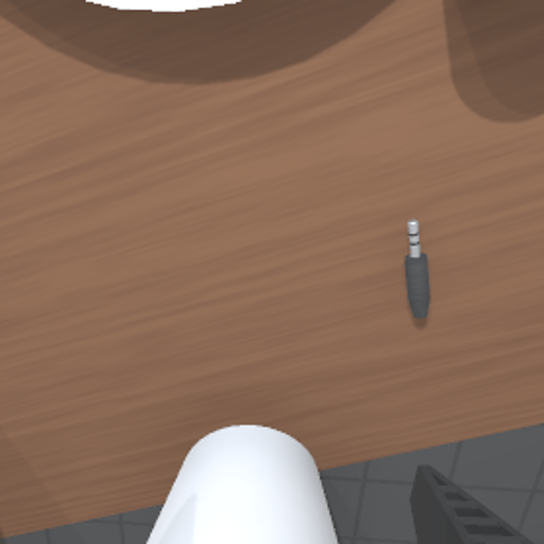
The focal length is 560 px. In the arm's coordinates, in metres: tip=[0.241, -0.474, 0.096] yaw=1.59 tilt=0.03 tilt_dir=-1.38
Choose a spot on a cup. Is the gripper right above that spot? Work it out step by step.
Cup: pixel (244, 527)
Where the gripper would land: (237, 278)
Error right in the image ≈ 0.009 m
Error up in the image ≈ -0.062 m
Image right, in the arm's axes = (cos(yaw), sin(yaw)) = (cos(1.59), sin(1.59)) = (-0.019, 1.000)
Image up, in the arm's axes = (-sin(yaw), cos(yaw)) = (-1.000, -0.019)
Move = error right × image right + error up × image up = 0.009 × (-0.019, 1.000) + (-0.062) × (-1.000, -0.019) = (0.062, 0.010) m
Target = tip + move = (0.241, -0.474) + (0.062, 0.010) = (0.303, -0.464) m
Distance to move = √(0.062² + 0.010²) = 0.063 m
Lined up (within 0.02 m)? 0.063 ≥ 0.02, so no
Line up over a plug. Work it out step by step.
Plug: pixel (416, 273)
Where the gripper would land: (237, 278)
Error right in the image ≈ 0.065 m
Error up in the image ≈ 0.010 m
Image right, in the arm's axes = (cos(yaw), sin(yaw)) = (cos(1.59), sin(1.59)) = (-0.019, 1.000)
Image up, in the arm's axes = (-sin(yaw), cos(yaw)) = (-1.000, -0.019)
Move = error right × image right + error up × image up = 0.065 × (-0.019, 1.000) + 0.010 × (-1.000, -0.019) = (-0.011, 0.065) m
Target = tip + move = (0.241, -0.474) + (-0.011, 0.065) = (0.230, -0.409) m
Distance to move = √((-0.011)² + 0.065²) = 0.066 m
Lined up to begin with (within 0.02 m)? 0.066 ≥ 0.02, so no
